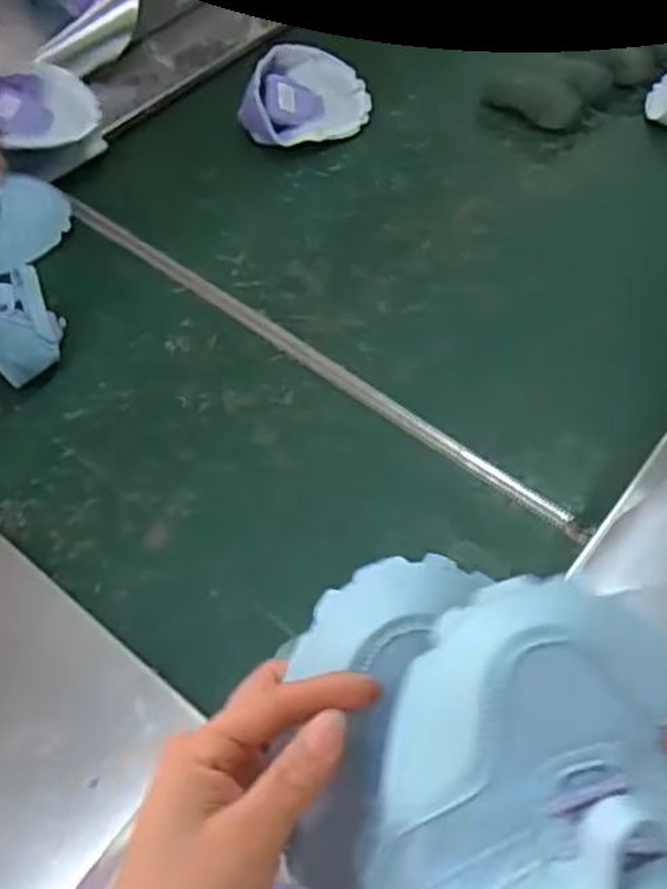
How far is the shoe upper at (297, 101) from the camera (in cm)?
102.5
